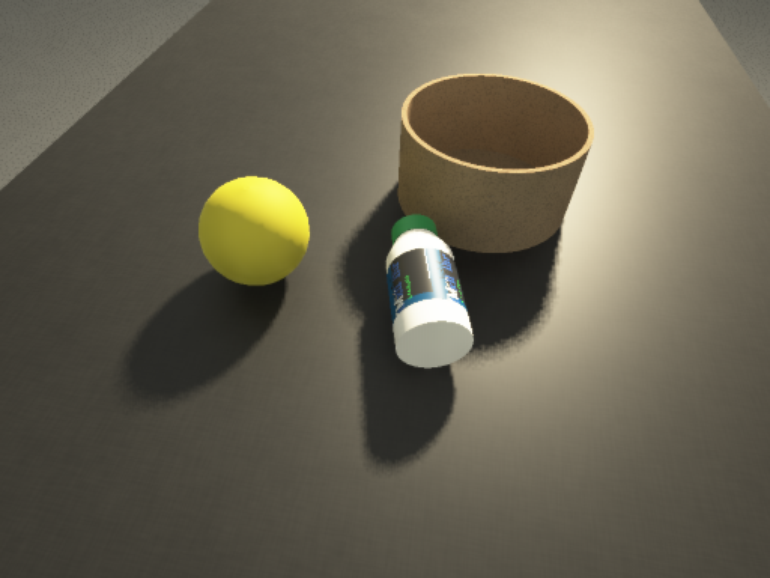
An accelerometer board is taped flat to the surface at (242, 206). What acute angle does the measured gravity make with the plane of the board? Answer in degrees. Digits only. 66
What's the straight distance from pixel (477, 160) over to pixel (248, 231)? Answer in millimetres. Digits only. 225
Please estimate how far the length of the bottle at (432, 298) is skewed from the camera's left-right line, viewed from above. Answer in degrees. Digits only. 85
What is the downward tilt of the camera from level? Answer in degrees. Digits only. 47
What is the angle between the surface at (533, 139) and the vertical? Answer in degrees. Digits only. 1
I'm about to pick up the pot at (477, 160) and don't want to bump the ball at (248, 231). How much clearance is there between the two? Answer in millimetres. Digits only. 80
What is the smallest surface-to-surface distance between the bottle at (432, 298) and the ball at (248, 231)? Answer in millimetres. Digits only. 50
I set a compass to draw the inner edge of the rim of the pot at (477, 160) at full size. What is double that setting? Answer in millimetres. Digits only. 124
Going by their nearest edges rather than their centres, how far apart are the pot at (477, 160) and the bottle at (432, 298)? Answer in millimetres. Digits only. 14
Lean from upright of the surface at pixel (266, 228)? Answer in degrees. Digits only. 41
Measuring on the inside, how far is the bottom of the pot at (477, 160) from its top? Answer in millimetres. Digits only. 64
